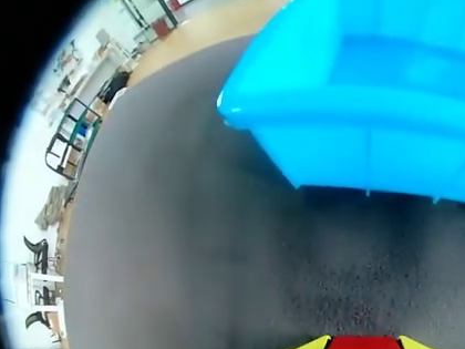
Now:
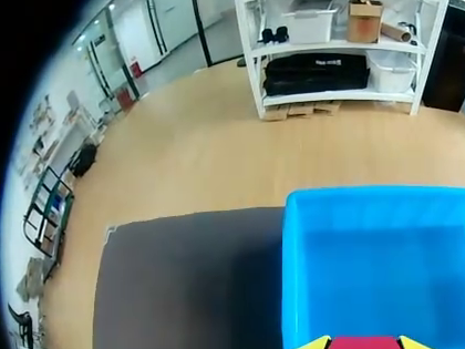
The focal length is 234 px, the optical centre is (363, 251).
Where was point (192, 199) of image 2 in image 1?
hidden
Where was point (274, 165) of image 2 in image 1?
hidden
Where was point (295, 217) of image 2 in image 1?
out of view
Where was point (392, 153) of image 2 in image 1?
hidden
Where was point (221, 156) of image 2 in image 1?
hidden
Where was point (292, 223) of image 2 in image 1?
out of view
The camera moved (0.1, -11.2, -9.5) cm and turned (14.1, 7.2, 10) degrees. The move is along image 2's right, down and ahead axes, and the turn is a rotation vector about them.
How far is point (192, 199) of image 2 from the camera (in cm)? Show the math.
In image 1: hidden, so can't triangulate
Estimated depth ≈ 104.3 cm
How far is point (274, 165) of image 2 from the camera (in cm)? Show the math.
In image 1: hidden, so can't triangulate
Estimated depth ≈ 116.2 cm
